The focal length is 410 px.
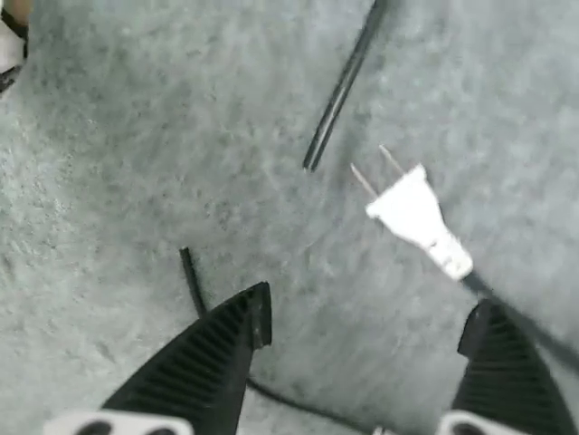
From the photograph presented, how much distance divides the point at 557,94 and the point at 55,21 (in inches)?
7.42

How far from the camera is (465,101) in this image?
143 millimetres

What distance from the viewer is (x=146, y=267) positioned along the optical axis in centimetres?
19.3

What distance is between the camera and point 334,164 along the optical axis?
159 millimetres

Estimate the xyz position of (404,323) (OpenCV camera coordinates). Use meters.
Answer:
(0.046, 0.045, 0.174)

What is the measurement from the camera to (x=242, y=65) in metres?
0.15

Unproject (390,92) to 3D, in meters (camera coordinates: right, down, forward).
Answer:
(0.033, -0.045, 0.147)

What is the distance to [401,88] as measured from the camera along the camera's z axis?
5.75 inches

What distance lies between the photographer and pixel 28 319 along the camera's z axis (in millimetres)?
220

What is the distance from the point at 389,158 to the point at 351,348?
0.284ft

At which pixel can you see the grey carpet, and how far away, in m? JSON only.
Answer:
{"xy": [118, 136], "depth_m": 0.175}

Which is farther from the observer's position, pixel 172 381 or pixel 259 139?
pixel 259 139

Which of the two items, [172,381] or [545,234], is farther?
[545,234]

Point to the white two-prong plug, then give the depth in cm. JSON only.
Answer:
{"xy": [412, 213], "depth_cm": 15.9}

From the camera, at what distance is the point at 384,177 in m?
0.16

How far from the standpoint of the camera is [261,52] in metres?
0.15

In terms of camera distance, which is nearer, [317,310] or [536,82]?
[536,82]

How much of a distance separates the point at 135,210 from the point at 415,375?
0.14m
